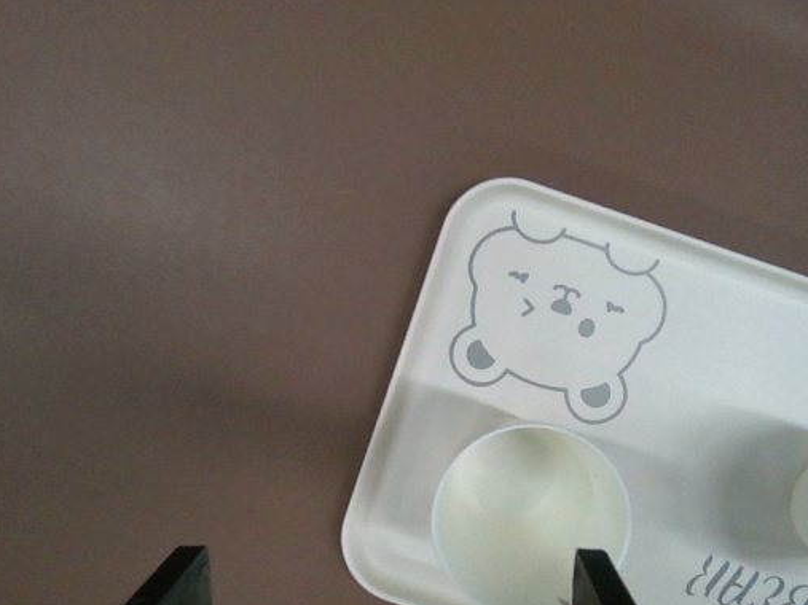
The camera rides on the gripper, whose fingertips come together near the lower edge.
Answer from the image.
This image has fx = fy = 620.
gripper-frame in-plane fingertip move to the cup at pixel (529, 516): Right: 6 cm; down: 4 cm
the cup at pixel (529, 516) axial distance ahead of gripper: 15 cm
